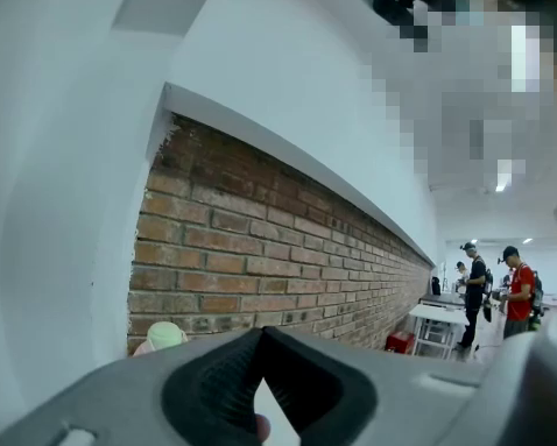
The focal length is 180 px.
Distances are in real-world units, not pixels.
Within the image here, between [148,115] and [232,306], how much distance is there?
0.502 m

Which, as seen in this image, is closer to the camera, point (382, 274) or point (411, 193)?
point (382, 274)

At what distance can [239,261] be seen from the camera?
48.7cm

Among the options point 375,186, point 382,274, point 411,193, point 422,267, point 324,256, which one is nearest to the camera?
point 324,256

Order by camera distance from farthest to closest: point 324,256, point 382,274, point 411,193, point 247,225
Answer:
point 411,193 > point 382,274 > point 324,256 > point 247,225

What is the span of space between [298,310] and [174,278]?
1.518 ft

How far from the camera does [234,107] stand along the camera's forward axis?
1.136 ft

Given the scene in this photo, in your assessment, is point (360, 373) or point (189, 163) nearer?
point (360, 373)

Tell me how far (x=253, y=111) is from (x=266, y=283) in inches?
18.99

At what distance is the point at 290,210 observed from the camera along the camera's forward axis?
0.636 meters

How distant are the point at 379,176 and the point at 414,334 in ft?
6.017

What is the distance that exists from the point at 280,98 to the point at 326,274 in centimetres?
67.4

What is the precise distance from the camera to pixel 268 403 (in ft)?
0.963

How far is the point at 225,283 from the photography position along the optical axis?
0.451 metres

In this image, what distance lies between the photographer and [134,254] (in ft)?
1.045

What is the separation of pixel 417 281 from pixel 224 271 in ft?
10.419

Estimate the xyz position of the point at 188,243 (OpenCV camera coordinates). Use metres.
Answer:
(-0.224, 0.049, 0.401)

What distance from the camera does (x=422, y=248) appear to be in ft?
6.000

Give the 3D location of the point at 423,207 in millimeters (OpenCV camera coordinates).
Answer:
(1825, -233, 1913)

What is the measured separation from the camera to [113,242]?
0.218 metres

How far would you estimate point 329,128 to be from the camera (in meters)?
0.567

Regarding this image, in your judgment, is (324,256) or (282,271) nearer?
(282,271)

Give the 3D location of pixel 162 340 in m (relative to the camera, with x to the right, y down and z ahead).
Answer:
(-0.214, 0.215, 0.241)
